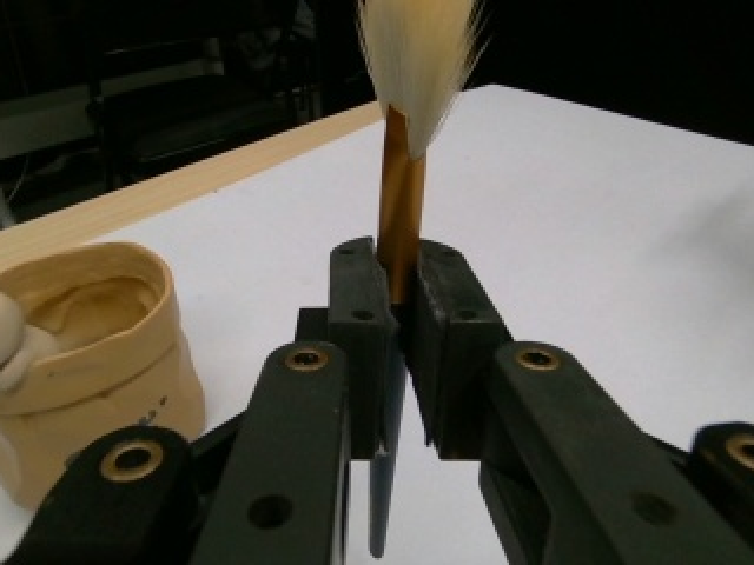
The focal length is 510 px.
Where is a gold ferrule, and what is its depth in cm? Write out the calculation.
Pixel: (401, 196)
Endpoints: (394, 302), (407, 119)
Size in pixels = sqrt((407 - 394)**2 + (302 - 119)**2) = 183 px
Physical size ~ 3.5 cm
Distance = focal length * physical size / size in pixels = 510 * 3.5 / 183 = 9.8 cm
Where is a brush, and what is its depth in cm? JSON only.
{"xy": [415, 31], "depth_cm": 8.0}
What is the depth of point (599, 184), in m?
0.417
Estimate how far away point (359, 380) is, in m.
0.082
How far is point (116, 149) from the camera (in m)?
1.105
